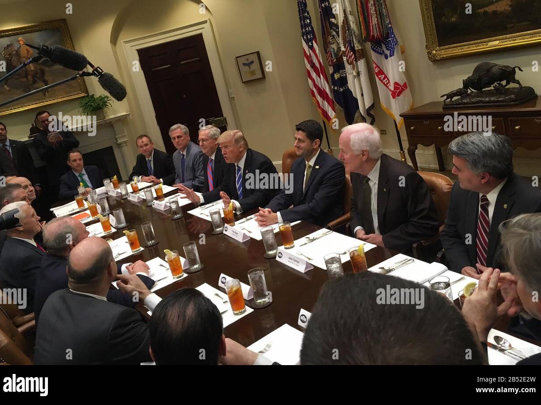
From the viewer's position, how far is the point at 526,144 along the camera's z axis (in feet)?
15.0

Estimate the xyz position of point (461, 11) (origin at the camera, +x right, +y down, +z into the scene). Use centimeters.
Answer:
(201, -201, 521)

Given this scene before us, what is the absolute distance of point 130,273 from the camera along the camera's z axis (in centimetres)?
280

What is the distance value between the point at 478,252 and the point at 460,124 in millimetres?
2896

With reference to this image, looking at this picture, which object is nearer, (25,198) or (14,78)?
(25,198)

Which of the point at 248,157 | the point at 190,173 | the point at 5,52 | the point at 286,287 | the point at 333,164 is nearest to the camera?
the point at 286,287

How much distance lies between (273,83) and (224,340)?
6663mm

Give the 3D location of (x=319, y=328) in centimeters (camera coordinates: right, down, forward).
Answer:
(7, 19, 76)

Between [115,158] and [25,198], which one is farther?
[115,158]

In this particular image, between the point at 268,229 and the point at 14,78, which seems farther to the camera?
the point at 14,78

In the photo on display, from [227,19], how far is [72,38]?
2626mm

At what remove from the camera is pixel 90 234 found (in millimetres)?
3876

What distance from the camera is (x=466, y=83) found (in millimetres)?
5032

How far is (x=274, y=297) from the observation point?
2176 millimetres

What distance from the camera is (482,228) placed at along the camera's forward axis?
8.15ft

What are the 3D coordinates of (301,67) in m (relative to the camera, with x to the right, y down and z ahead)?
(0.47, -2.06, 7.54)

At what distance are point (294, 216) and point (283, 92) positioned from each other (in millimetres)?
4601

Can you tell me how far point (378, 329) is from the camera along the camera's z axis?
715mm

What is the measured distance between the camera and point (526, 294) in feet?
4.52

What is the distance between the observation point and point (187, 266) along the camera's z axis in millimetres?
2712

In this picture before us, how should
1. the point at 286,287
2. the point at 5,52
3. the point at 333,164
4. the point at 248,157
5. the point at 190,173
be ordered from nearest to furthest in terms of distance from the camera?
the point at 286,287
the point at 333,164
the point at 248,157
the point at 190,173
the point at 5,52

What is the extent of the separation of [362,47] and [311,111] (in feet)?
5.48

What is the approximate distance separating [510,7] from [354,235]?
10.1ft
